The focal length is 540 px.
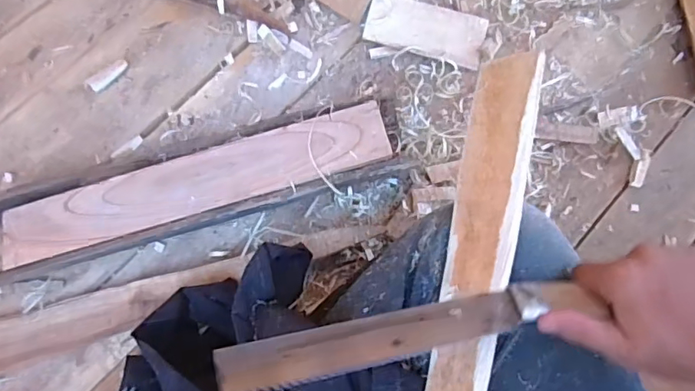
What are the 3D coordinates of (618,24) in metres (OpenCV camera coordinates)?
(0.328, -0.206, 0.631)

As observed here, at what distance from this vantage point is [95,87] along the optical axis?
61.3cm

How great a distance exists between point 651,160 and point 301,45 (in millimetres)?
416

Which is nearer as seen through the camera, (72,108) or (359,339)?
(359,339)

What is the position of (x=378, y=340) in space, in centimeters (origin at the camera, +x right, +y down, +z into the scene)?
(1.8, 8.4, 31.3)

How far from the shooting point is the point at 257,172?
0.532 metres

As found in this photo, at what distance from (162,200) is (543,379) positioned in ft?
1.227

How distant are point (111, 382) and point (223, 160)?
0.245m

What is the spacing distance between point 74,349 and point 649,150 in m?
0.642

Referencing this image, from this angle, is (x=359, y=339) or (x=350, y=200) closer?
(x=359, y=339)

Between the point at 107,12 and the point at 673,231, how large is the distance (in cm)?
69.4

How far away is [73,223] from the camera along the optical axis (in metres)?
0.530

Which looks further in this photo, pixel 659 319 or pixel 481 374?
pixel 481 374

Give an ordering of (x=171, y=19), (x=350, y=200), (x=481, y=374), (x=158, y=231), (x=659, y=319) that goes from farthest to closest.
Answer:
(x=171, y=19), (x=350, y=200), (x=158, y=231), (x=481, y=374), (x=659, y=319)

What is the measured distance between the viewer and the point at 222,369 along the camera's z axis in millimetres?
291

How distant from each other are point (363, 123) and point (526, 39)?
248mm

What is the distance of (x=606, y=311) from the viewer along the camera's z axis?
335 mm

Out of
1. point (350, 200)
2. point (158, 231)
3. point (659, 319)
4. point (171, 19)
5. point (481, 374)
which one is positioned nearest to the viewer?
point (659, 319)

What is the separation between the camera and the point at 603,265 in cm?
34.7

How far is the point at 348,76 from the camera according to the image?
2.047 ft

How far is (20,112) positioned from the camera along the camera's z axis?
0.619 meters

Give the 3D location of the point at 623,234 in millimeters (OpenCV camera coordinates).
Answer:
(296, 42, 566)

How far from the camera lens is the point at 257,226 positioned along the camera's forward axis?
581 millimetres
